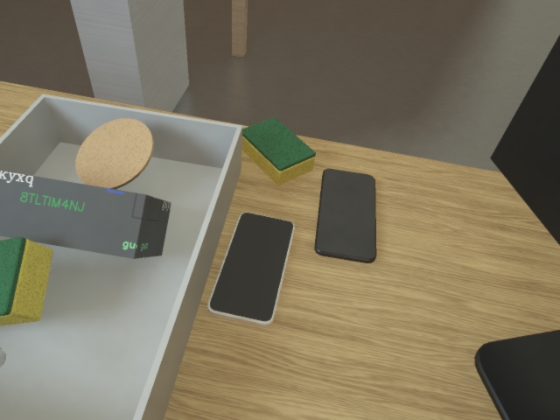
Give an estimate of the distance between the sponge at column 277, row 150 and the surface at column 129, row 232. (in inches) 9.8
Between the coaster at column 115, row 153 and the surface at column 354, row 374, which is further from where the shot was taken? coaster at column 115, row 153
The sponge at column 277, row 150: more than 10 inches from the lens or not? Yes.
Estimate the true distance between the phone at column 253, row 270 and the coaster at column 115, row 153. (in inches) 8.3
